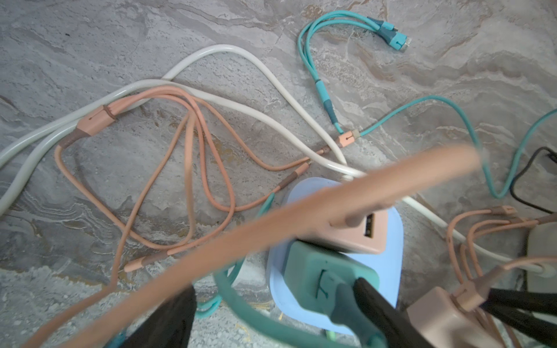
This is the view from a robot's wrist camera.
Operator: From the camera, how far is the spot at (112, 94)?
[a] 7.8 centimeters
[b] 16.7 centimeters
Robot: b
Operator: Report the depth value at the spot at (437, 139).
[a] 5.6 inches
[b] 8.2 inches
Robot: b
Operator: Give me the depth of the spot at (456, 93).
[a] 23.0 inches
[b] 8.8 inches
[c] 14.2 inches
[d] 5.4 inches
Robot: b
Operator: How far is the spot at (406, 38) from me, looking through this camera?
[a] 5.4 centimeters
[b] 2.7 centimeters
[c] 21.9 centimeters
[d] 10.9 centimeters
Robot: c
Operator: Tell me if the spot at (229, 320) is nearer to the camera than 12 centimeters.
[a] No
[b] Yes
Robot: a
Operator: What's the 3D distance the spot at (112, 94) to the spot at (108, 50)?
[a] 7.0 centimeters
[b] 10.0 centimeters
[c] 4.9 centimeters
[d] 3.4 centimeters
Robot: c
